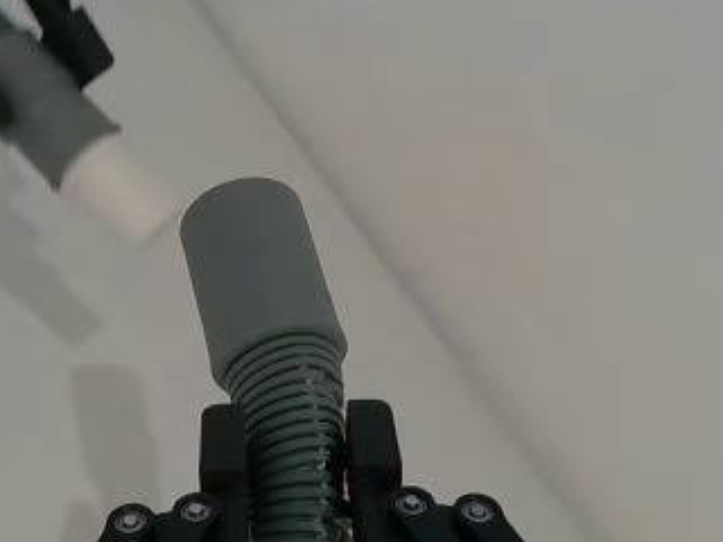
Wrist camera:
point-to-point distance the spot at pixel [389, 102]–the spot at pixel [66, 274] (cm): 25.2
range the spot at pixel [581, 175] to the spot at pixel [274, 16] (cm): 22.7
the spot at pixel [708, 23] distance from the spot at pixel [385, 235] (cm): 20.1
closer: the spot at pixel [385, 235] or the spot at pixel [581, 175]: spot at pixel [581, 175]
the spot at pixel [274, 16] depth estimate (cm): 56.6
